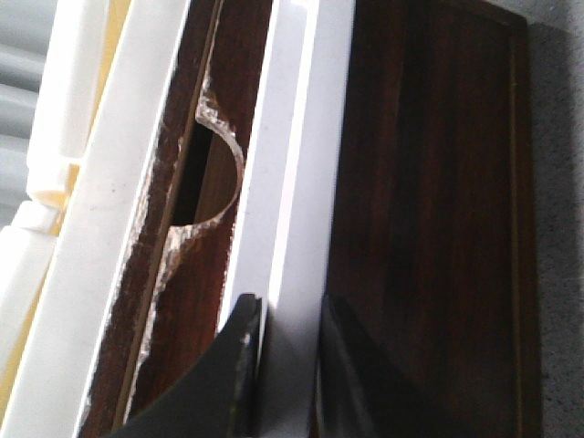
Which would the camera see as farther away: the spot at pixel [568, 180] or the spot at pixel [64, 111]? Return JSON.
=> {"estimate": "spot at pixel [568, 180]"}
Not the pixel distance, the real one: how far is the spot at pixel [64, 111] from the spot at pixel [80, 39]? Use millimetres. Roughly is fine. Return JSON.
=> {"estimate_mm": 38}
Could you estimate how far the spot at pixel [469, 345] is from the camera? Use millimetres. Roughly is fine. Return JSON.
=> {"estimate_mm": 226}
